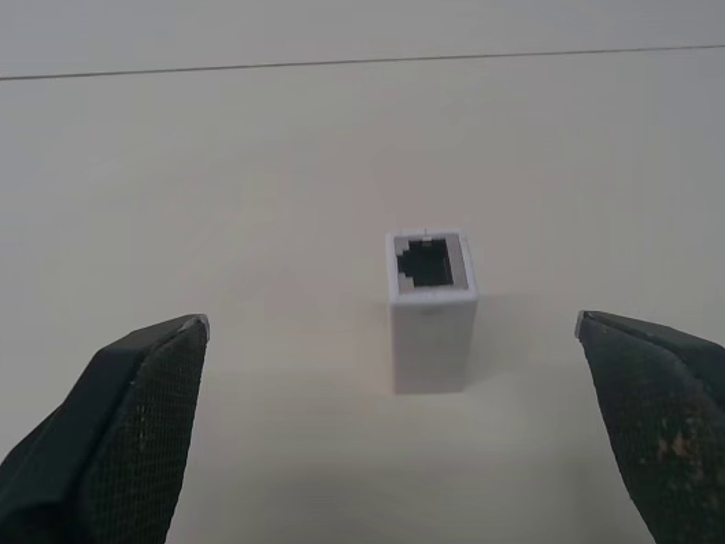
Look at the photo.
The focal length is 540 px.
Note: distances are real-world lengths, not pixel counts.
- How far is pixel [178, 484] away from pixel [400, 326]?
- Approx. 5.1 centimetres.
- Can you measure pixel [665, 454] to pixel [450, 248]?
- Approx. 5.4 centimetres.
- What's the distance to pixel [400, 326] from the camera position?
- Approx. 11.1 centimetres.
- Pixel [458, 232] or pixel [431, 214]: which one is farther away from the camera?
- Pixel [431, 214].
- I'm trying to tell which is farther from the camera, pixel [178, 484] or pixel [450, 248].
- Pixel [450, 248].
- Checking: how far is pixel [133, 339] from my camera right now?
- Approx. 8.0 centimetres.
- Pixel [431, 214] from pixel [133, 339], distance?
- Approx. 10.8 centimetres.
